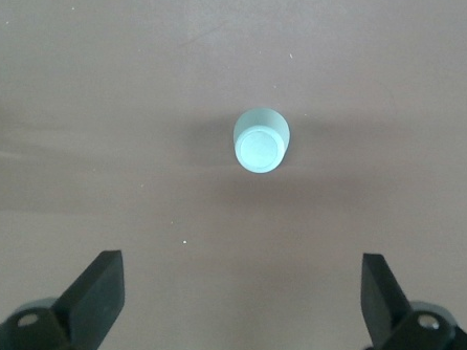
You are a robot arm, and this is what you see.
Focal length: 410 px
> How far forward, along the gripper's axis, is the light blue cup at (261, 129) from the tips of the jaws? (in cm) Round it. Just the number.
30
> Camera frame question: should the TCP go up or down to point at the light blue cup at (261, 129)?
up
